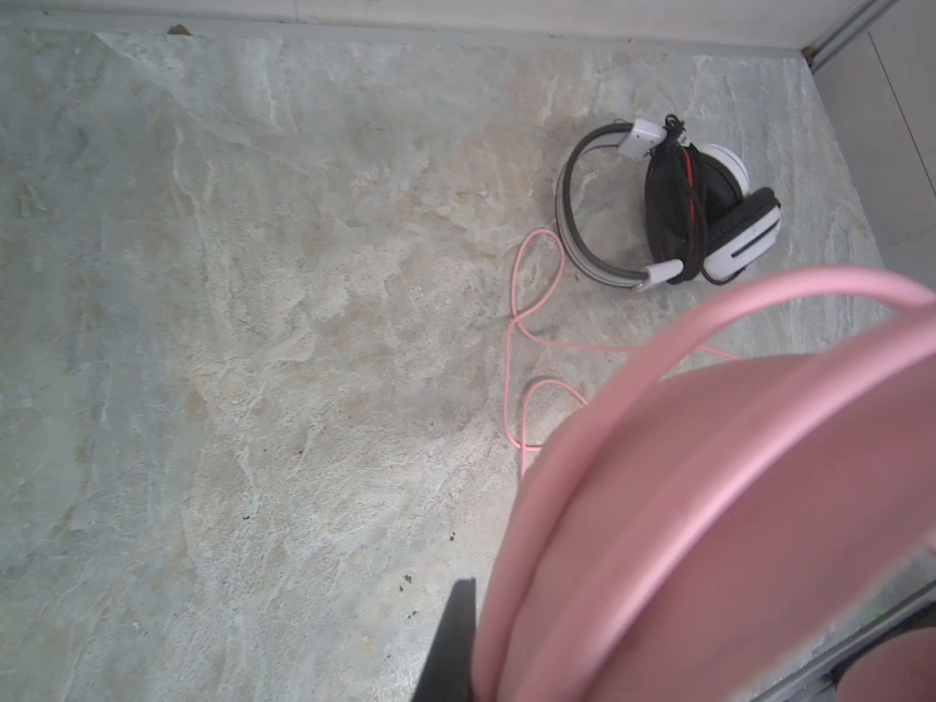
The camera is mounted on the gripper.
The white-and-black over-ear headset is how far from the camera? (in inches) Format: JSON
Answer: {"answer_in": 15.7}
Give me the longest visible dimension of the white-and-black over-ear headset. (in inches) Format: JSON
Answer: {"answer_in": 8.4}
